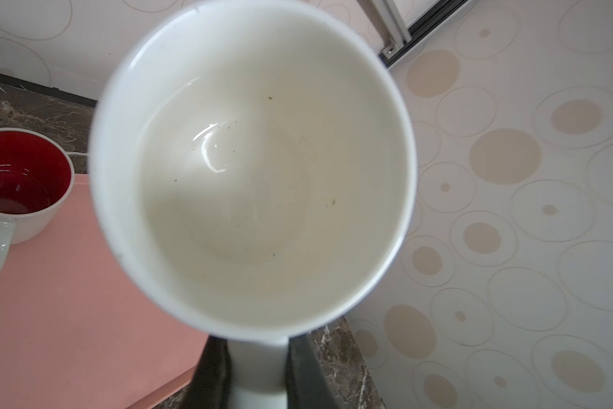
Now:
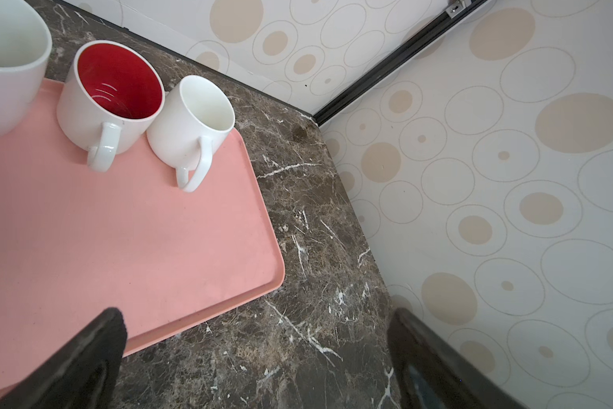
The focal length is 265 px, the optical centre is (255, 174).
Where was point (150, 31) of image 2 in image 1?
[83, 88]
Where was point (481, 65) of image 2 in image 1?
[418, 102]
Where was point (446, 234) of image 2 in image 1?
[402, 266]
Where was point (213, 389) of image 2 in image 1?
out of view
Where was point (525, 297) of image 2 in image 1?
[477, 327]
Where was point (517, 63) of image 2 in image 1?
[448, 100]
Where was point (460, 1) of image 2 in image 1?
[394, 44]
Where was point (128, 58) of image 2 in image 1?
[31, 141]
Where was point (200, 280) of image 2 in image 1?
[124, 371]
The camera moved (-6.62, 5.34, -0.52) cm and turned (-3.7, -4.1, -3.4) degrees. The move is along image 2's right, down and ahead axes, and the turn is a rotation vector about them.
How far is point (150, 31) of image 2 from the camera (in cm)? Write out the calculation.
Match in image 1: (83, 88)
Lens distortion: small, but non-square pixels can throw off triangulation
Estimated depth ≈ 46.8 cm
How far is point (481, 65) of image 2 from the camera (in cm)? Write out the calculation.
Match in image 1: (418, 102)
Lens distortion: small, but non-square pixels can throw off triangulation
Estimated depth ≈ 59.1 cm
